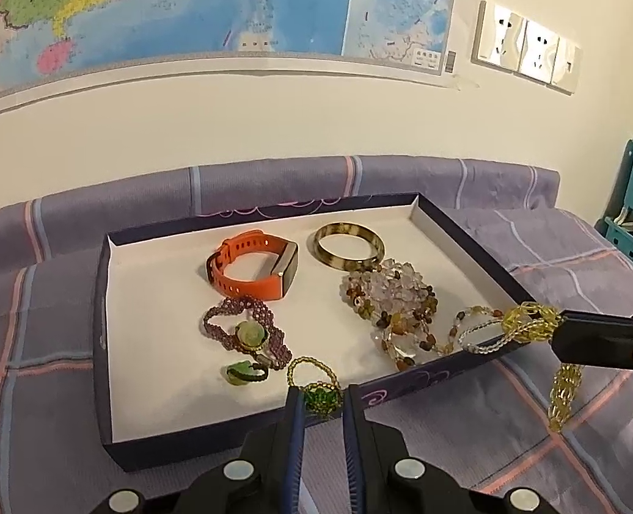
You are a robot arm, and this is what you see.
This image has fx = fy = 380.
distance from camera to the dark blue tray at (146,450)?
Approx. 14.5 cm.
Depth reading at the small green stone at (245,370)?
Approx. 20.2 cm.
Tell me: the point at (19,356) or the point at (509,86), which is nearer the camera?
The point at (19,356).
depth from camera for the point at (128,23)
Approx. 25.3 cm.
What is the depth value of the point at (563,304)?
Approx. 30.0 cm.
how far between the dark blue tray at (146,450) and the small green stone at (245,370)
Approx. 7.4 cm.
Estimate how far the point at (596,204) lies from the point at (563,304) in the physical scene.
Approx. 61.1 cm.
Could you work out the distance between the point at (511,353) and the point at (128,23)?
Approx. 41.5 cm.
